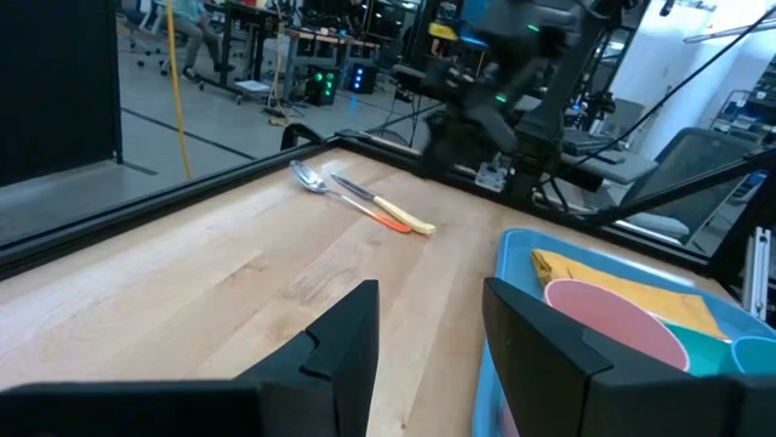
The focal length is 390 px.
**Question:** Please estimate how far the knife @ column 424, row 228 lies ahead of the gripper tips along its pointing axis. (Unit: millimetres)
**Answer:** 401

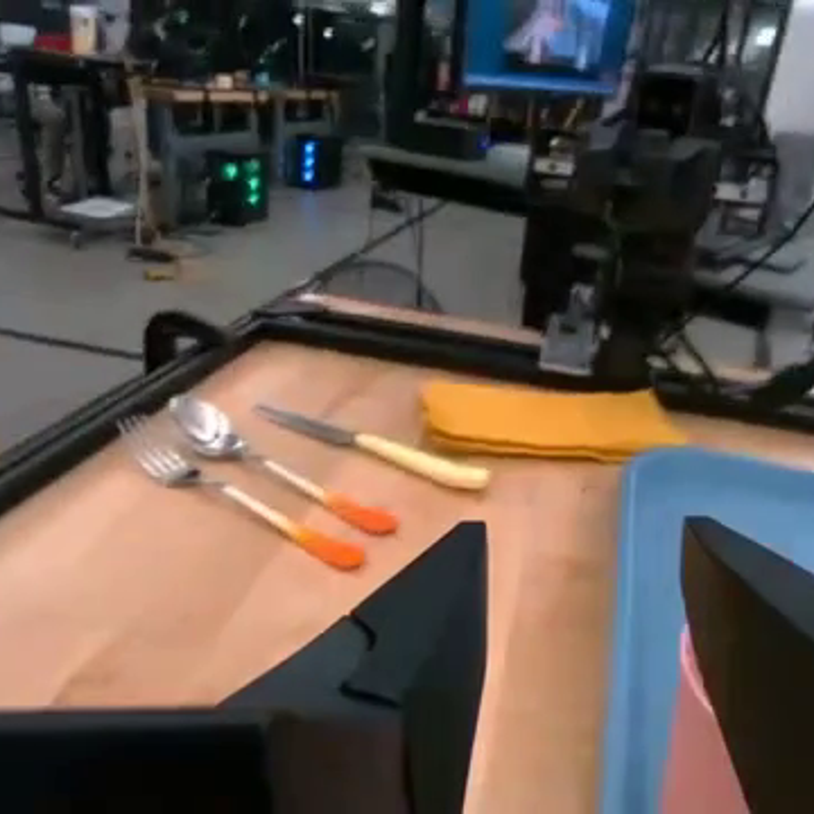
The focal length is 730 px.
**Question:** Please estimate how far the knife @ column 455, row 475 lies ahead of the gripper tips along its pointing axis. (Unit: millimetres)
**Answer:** 381

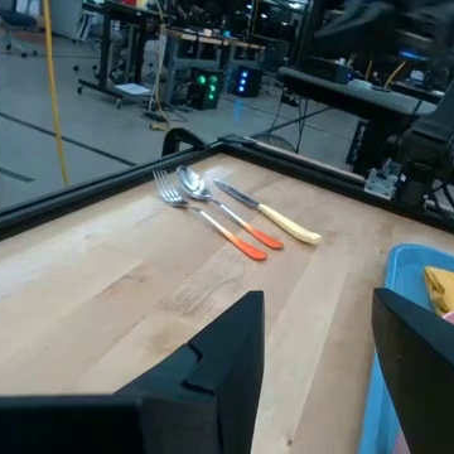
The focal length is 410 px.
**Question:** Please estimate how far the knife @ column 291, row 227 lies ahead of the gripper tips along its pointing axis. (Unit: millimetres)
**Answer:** 418

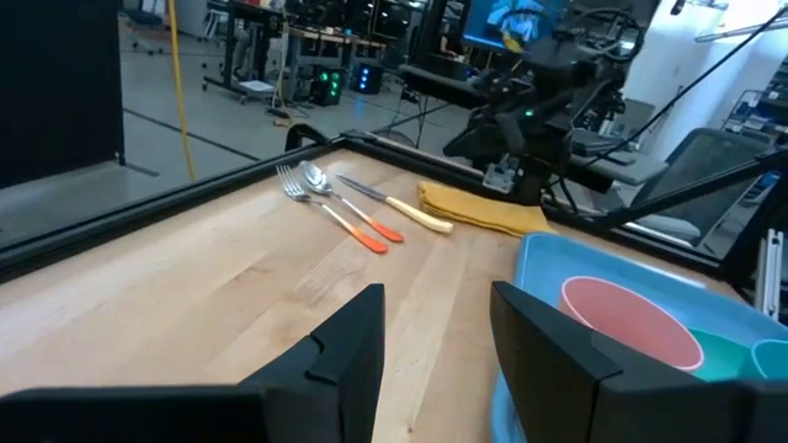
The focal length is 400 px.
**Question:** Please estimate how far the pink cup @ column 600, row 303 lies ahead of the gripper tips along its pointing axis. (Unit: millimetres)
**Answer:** 157

